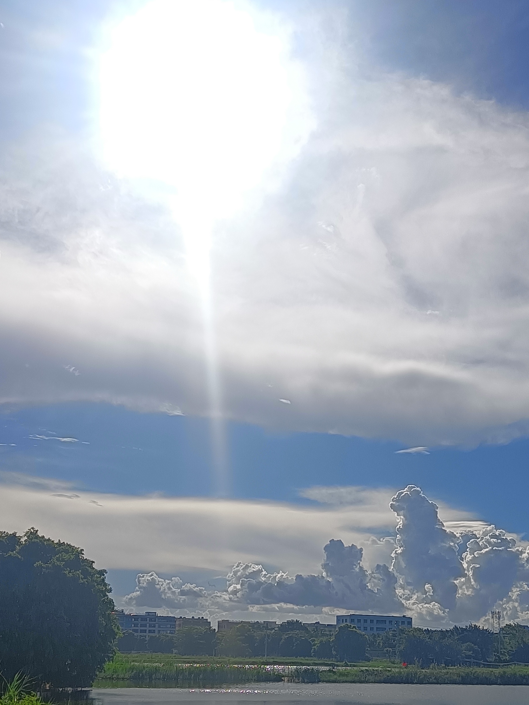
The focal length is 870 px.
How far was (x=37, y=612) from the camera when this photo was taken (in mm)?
45284

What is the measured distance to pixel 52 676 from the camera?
4630cm

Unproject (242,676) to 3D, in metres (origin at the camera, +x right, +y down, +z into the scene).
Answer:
(-1.98, 28.33, 73.15)

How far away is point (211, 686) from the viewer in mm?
63737

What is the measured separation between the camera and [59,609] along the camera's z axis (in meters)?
46.1

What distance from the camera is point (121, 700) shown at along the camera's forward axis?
1751 inches

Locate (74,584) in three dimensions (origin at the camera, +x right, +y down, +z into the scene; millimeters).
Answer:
(-10651, 13128, 48057)

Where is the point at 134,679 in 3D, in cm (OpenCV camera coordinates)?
(-988, 2493, 6409)

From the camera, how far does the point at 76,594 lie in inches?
1880

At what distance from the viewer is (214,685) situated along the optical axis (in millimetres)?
65309

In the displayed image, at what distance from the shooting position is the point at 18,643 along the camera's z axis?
4461 centimetres

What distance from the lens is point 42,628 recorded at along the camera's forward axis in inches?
1776
